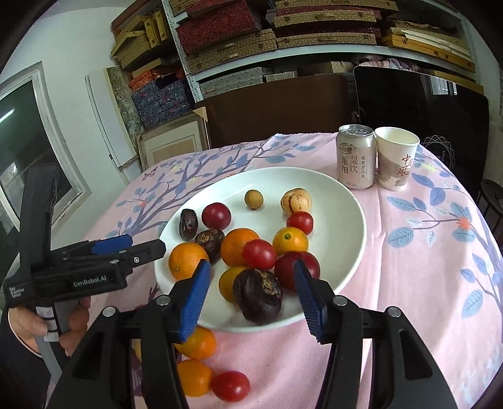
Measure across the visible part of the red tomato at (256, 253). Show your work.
True size ≈ 3.1 cm
Opposite edges: (242, 250), (277, 258)
Size in pixels = √((277 - 242)² + (258 - 250)²) = 36 px
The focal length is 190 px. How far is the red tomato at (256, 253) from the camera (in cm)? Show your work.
Distance = focal length · true size / size in pixels = 190 · 3.1 / 36 = 16.4 cm
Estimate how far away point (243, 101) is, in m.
0.947
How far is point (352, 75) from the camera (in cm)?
68.3
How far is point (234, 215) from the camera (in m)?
0.284
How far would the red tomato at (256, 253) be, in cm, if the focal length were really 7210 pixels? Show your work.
Distance = focal length · true size / size in pixels = 7210 · 3.1 / 36 = 620.9 cm
